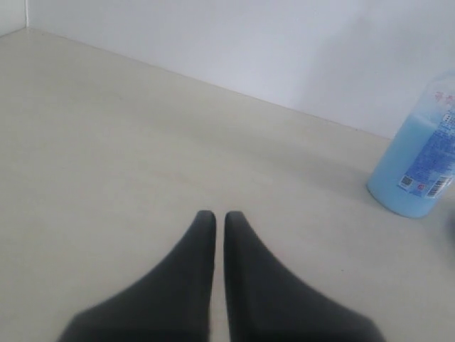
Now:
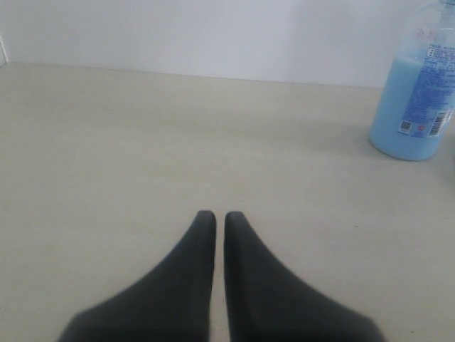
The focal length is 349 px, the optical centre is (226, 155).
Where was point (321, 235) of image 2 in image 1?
[307, 272]
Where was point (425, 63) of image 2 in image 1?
[439, 127]
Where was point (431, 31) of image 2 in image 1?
[451, 98]
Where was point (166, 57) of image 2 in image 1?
[186, 60]
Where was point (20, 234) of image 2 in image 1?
[8, 206]
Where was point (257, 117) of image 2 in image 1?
[263, 139]
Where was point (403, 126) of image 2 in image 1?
[404, 181]
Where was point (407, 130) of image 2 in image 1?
[406, 186]
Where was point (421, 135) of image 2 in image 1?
[419, 194]
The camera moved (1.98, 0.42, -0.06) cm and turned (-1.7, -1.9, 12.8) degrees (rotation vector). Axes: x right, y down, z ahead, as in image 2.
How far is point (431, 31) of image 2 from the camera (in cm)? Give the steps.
Same point in image 1: (451, 98)
Lens distortion: small
Corrected for the turn = (451, 98) rotated by (1.7, 1.9, -12.8) degrees = (449, 35)
Disparity in x = 449 - 431 = 18 px
Pixels from centre = 449 - 226 = 223 px
Depth = (focal length * move right - pixels from centre * move ahead) / disparity = (349 * 1.98 - 223 * (-0.06)) / 18 = (691.02 - (-13.38)) / 18 = 704.4 / 18 = 39.1 cm
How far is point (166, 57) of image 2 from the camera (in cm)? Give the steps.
Same point in image 1: (186, 60)
Lens distortion: small
Corrected for the turn = (186, 60) rotated by (1.7, 1.9, -12.8) degrees = (176, 59)
Disparity in x = 176 - 166 = 10 px
Pixels from centre = 176 - 226 = -50 px
Depth = (focal length * move right - pixels from centre * move ahead) / disparity = (349 * 1.98 - (-50) * (-0.06)) / 10 = (691.02 - 3) / 10 = 688.02 / 10 = 68.8 cm
